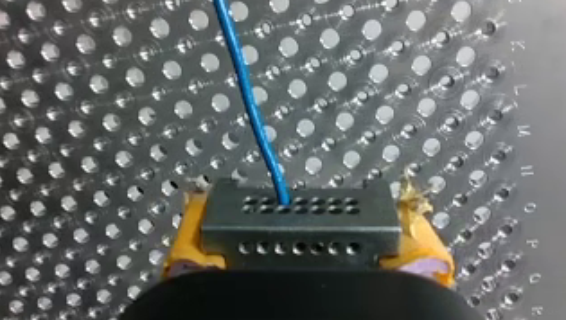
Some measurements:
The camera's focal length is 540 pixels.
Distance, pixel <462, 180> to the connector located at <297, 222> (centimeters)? 17.5 cm.
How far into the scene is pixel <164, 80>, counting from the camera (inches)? 10.9 in.
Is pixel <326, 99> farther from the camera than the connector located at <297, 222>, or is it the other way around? Pixel <326, 99>.
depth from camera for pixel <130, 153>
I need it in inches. 11.5 in.
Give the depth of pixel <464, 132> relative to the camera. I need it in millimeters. 261 mm.
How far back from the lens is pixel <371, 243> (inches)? 4.5 in.
